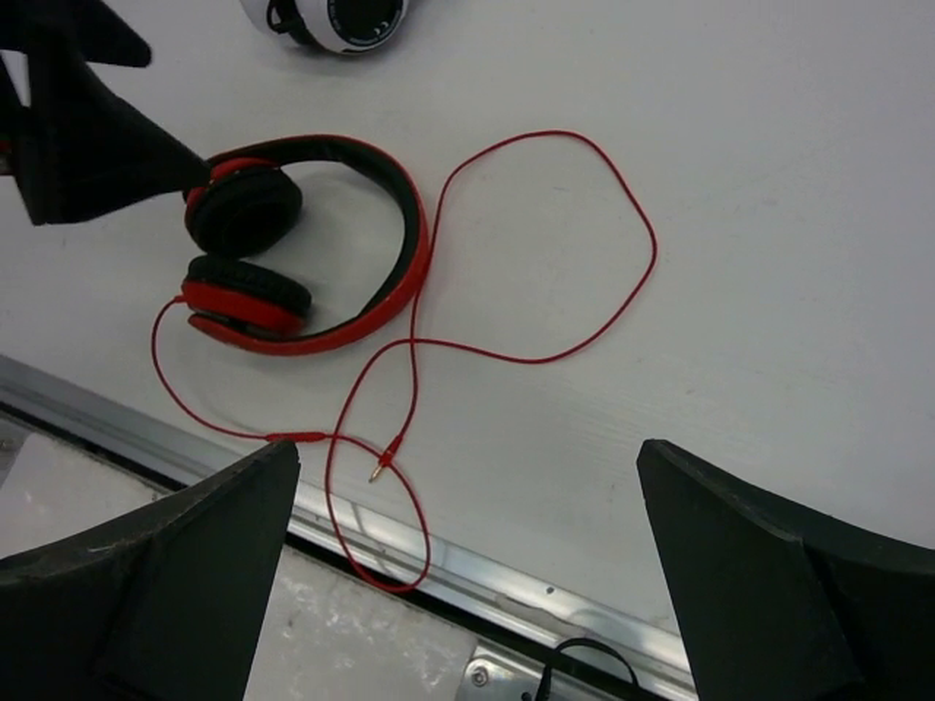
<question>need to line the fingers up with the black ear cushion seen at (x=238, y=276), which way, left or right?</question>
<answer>left</answer>
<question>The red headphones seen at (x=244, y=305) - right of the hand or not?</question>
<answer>No</answer>
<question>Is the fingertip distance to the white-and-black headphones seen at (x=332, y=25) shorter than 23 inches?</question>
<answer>Yes</answer>
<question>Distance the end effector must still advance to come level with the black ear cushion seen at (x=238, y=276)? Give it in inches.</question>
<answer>8.4</answer>
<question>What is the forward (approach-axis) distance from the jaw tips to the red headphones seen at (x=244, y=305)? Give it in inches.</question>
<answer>7.8</answer>
